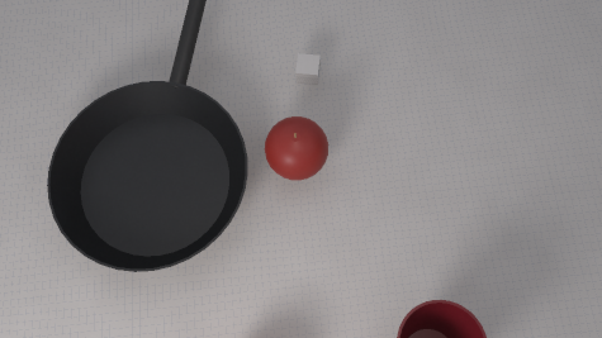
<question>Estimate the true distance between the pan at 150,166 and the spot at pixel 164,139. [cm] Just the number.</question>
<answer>3.9</answer>
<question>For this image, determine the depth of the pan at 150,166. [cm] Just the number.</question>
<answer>89.2</answer>
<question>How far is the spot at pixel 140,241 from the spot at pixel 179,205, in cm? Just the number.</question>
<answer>6.3</answer>
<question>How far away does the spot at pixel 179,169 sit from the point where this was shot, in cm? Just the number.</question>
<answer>89.0</answer>
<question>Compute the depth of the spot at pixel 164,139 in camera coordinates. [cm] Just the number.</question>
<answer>90.4</answer>
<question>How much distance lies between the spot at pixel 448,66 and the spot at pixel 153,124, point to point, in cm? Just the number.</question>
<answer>39.0</answer>
